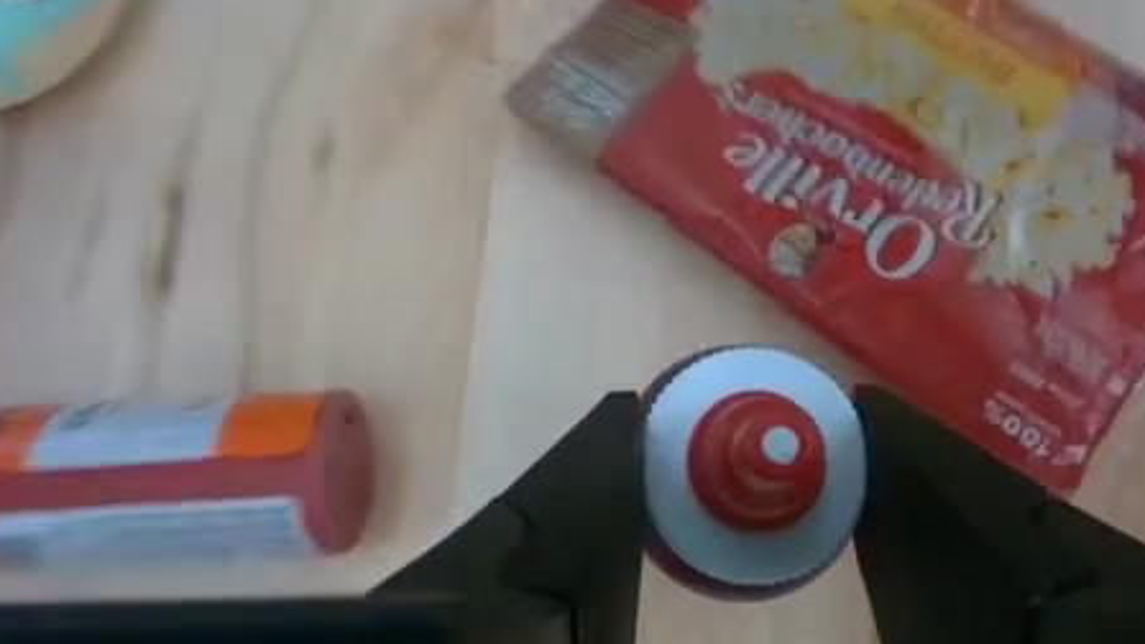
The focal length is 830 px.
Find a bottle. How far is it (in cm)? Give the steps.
Location: (106, 484)
Endpoints: (109, 401), (116, 562)
Apparent size = √((116 - 109)² + (562 - 401)²) = 161 px
Real size ≈ 3.2 cm
Depth = focal length × real size / apparent size = 830 × 3.2 / 161 = 16.5 cm
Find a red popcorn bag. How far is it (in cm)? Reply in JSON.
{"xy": [923, 164], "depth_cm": 20.1}
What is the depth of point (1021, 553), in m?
0.06
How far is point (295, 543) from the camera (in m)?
0.16
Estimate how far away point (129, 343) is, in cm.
20.3
